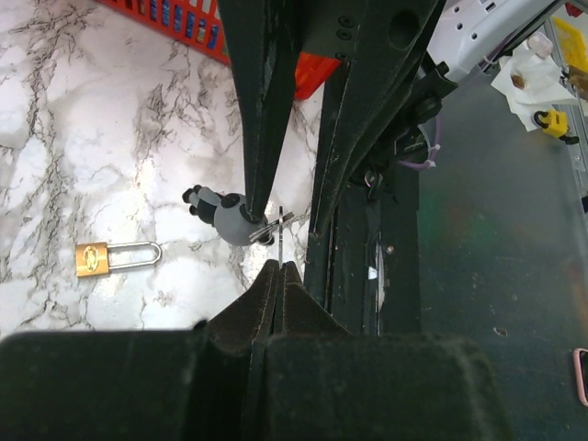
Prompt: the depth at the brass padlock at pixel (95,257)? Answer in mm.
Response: 324

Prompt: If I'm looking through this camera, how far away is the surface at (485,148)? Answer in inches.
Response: 24.3

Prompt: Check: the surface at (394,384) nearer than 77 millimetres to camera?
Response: Yes

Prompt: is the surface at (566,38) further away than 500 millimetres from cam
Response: Yes

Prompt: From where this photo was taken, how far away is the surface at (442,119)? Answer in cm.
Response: 59.8

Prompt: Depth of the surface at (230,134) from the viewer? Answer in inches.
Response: 17.2

